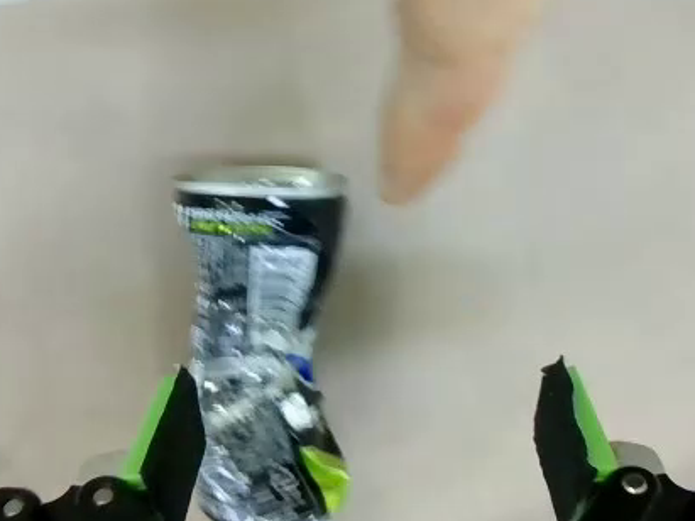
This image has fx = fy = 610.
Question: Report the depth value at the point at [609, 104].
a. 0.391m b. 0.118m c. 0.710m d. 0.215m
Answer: d

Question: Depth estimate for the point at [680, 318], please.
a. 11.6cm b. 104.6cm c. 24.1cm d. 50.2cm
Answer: c

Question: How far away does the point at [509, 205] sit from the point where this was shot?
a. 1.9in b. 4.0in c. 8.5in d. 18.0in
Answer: c

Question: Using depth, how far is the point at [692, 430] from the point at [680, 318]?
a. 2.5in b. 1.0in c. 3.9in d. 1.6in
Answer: a

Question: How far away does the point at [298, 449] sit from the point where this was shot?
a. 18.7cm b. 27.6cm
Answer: a

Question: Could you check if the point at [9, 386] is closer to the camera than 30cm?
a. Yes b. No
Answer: a

